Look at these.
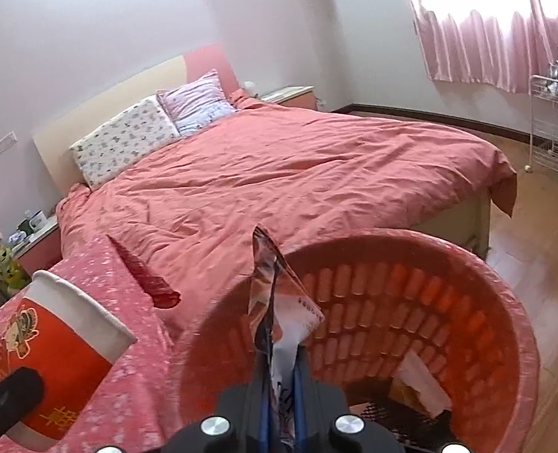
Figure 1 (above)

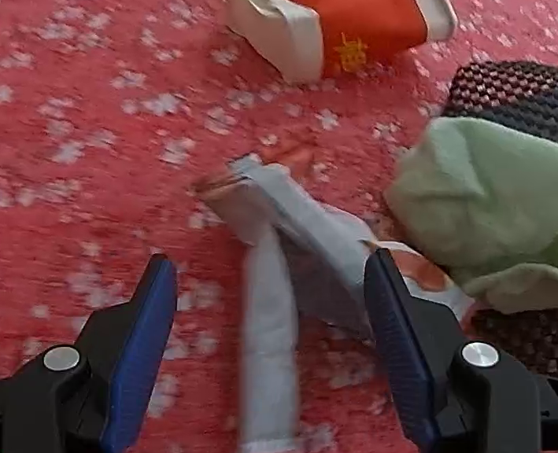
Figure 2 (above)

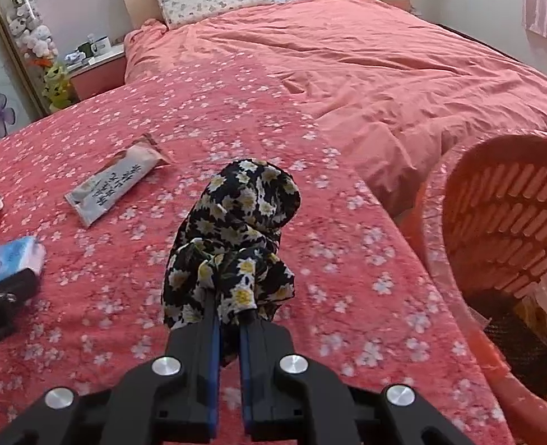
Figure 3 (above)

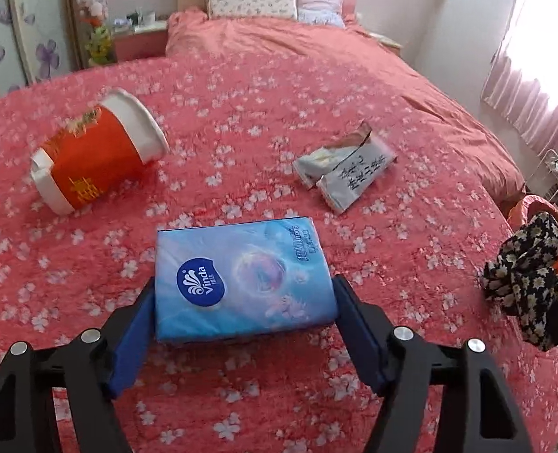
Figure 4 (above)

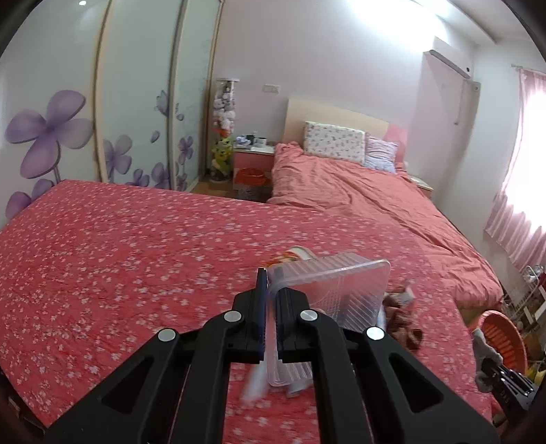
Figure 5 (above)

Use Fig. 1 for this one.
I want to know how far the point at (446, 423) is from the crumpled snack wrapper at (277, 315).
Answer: roughly 31.5 centimeters
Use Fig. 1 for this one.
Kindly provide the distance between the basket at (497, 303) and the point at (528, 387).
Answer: roughly 7.5 centimeters
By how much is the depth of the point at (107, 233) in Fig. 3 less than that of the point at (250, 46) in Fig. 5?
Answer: 150.5 centimeters
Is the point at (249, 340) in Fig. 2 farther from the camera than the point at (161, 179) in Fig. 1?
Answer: no
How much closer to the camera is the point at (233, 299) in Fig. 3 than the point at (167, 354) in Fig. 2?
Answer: 3.3 centimeters
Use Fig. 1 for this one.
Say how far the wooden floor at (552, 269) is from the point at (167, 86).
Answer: roughly 245.9 centimeters
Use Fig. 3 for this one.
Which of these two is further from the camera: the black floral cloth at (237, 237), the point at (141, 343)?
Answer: the point at (141, 343)
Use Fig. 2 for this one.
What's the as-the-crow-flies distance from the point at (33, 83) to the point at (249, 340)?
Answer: roughly 13.4 centimeters
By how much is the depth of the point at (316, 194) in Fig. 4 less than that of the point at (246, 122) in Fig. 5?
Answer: 202.7 centimeters
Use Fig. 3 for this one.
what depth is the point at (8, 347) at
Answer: roughly 16.4 centimeters
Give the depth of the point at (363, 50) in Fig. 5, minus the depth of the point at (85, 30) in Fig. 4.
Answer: 39.9 centimeters
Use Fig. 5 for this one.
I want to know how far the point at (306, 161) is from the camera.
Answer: roughly 185.1 centimeters
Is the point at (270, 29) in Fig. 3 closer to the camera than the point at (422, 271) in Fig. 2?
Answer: no
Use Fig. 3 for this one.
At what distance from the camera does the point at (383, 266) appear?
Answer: roughly 18.2 centimeters
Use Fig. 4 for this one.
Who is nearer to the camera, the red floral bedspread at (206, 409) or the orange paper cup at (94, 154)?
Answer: the red floral bedspread
